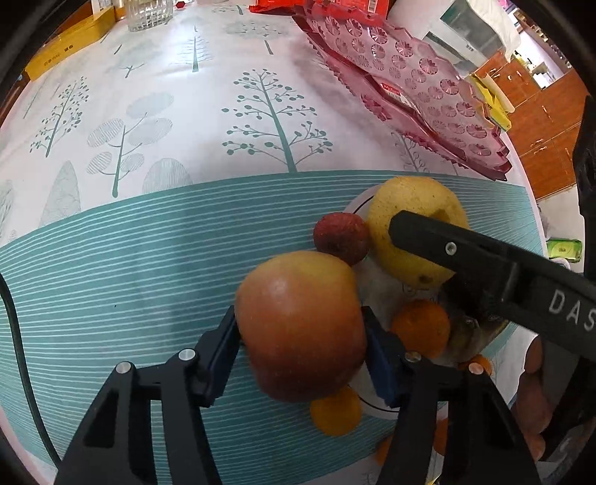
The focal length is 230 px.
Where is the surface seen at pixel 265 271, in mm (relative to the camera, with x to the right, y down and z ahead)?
(-12, 7, 87)

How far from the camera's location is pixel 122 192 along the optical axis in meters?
0.118

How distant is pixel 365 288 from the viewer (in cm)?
15.0

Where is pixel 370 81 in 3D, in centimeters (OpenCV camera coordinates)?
(4.3, -9.9, 10.0)

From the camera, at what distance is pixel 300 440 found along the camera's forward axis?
4.61 inches

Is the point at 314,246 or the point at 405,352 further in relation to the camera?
the point at 314,246

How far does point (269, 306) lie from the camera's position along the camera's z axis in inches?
3.03

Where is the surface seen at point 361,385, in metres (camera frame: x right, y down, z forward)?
(0.045, 0.092, 0.136)

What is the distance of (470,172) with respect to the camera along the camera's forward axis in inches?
8.95

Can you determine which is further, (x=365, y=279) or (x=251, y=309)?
(x=365, y=279)

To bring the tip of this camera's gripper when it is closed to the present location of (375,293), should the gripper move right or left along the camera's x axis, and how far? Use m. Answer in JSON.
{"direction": "right", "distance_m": 0.055}

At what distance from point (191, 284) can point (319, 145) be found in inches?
5.34

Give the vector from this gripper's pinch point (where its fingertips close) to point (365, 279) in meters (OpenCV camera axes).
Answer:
(0.047, -0.017, 0.021)

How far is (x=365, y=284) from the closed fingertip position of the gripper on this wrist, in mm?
53

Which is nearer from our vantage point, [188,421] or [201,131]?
[188,421]

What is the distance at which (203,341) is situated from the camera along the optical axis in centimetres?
8.0

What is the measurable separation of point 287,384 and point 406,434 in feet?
0.149

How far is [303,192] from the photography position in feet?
0.498

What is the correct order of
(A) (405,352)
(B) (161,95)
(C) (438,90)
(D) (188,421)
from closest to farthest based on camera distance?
(D) (188,421), (A) (405,352), (B) (161,95), (C) (438,90)

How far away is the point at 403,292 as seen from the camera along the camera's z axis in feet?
0.519

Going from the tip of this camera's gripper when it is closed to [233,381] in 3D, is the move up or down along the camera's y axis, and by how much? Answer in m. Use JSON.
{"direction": "down", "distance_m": 0.041}

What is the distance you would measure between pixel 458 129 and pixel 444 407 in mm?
314

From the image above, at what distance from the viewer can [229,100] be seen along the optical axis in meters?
0.153

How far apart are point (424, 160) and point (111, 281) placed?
287 mm

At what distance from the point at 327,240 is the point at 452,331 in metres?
0.108

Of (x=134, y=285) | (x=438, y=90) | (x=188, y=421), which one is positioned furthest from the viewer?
(x=438, y=90)

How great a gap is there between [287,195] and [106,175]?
0.136m
